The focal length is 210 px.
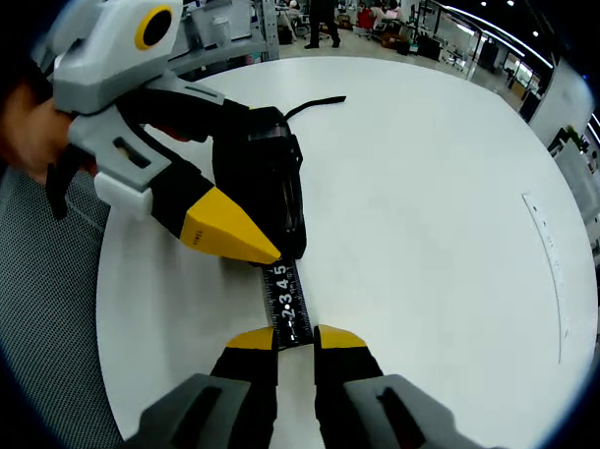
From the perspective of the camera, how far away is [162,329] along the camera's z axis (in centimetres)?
12.2

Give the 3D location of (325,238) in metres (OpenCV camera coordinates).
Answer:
(0.019, 0.010, 0.156)

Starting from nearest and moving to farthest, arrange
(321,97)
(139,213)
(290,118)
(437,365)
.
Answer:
(139,213) < (437,365) < (290,118) < (321,97)

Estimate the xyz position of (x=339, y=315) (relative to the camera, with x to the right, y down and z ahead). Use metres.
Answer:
(0.027, 0.061, 0.128)

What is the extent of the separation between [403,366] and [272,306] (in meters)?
0.103

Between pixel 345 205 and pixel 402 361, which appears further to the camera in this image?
pixel 345 205

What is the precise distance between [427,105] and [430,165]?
0.169m

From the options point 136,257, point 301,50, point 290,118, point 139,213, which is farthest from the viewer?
point 301,50

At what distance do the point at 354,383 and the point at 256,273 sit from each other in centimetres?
10.5

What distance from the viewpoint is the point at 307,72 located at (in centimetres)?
31.0

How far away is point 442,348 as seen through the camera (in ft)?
0.358

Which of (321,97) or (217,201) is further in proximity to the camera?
(321,97)

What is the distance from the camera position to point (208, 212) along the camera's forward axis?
8.4 cm

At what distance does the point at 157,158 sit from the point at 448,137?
325 mm

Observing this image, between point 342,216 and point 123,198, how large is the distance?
0.148m

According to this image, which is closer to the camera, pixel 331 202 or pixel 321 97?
pixel 331 202

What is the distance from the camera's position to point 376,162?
0.629 feet

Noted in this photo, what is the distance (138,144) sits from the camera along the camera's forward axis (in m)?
0.073

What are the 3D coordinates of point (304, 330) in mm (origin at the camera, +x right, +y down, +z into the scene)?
(3, 61, 109)

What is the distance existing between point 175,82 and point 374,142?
0.201 metres

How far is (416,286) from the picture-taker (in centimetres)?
13.4

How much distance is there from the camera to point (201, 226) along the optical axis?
8.3 centimetres

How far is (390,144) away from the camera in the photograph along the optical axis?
0.205 meters
